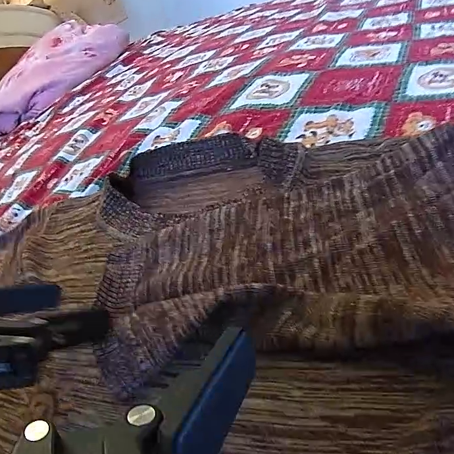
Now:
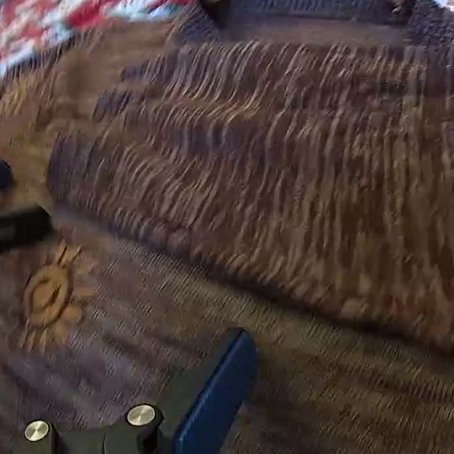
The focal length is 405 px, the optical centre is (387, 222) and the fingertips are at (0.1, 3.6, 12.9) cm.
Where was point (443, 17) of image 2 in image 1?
[284, 151]
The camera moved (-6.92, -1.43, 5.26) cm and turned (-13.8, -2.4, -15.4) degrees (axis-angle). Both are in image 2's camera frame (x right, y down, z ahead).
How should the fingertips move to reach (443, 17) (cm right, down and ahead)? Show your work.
Match in image 1: (284, 151)
Lens distortion: too large to triangulate
Depth by eye ≈ 20.8 cm
Right of the camera ≈ 3.2 cm
Down from the camera ≈ -11.6 cm
Offset = (right, down, depth) - fingertips = (3.2, -11.6, 20.8) - (0.1, 3.6, 12.9) = (3.1, -15.2, 7.9) cm
Would the fingertips close on that exact spot? no
